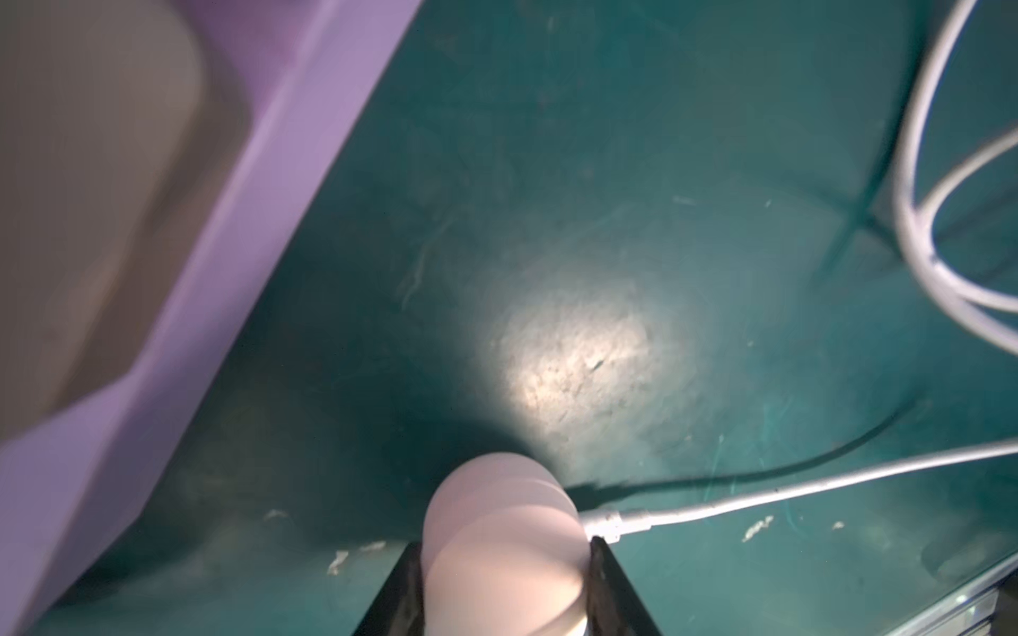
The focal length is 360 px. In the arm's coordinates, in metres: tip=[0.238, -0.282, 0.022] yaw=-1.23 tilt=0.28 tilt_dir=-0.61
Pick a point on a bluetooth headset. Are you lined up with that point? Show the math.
Bluetooth headset: at (499, 528)
Where the gripper would land: (503, 547)
Gap right in the picture ≈ -0.005 m
Gap up in the picture ≈ 0.020 m
Picture right, in the arm's axes = (cos(yaw), sin(yaw)) = (cos(-1.23), sin(-1.23)) = (0.334, -0.942)
Picture up, in the arm's axes = (-sin(yaw), cos(yaw)) = (0.942, 0.334)
Move = gap right * picture right + gap up * picture up = -0.005 * (0.334, -0.942) + 0.020 * (0.942, 0.334) = (0.017, 0.011) m
New position = tip + move = (0.238, -0.282) + (0.017, 0.011) = (0.255, -0.271) m
Distance to move = sqrt(0.017^2 + 0.011^2) = 0.02025 m
Lined up (within 0.02 m)? 0.02025 >= 0.02, so no
